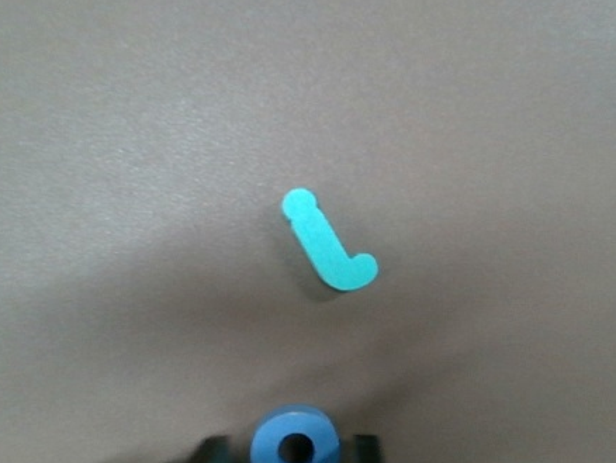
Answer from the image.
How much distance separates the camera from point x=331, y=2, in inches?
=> 6.2 in.
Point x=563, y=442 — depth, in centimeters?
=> 16.3 cm.
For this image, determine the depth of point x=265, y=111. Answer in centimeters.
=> 15.5 cm.
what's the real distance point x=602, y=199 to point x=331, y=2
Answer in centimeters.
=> 10.1 cm.
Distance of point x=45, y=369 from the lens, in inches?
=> 5.8 in.
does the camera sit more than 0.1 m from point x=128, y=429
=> Yes.
